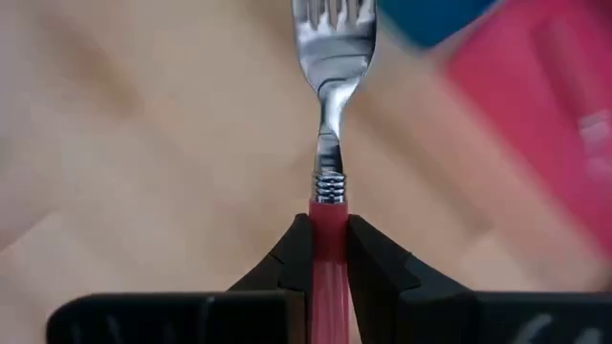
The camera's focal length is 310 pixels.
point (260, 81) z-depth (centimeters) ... 24.3
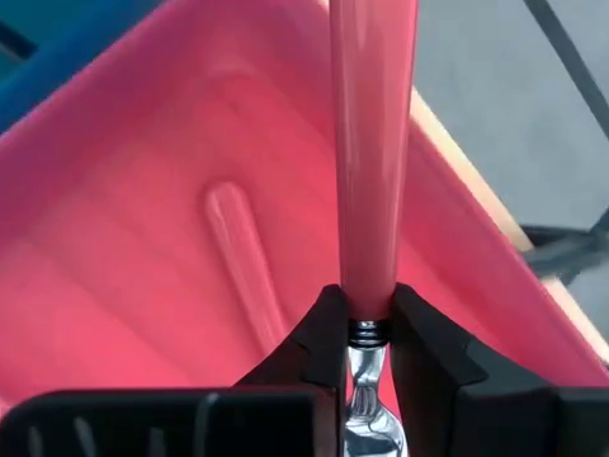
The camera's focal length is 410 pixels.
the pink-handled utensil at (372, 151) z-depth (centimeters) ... 8.4
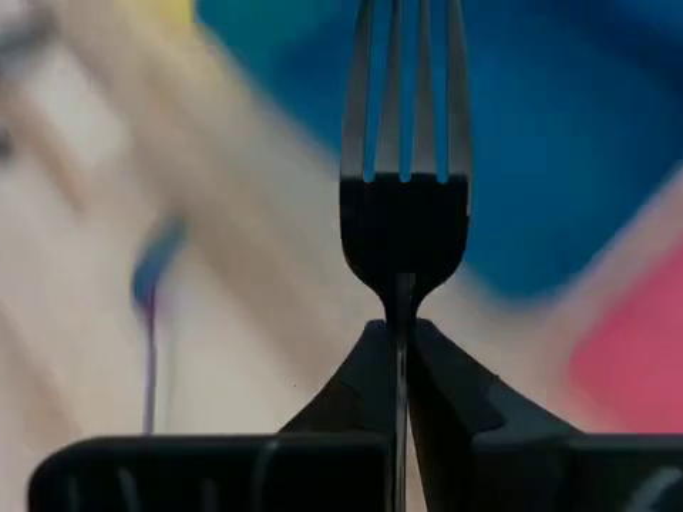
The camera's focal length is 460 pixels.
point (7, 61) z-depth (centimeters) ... 38.9
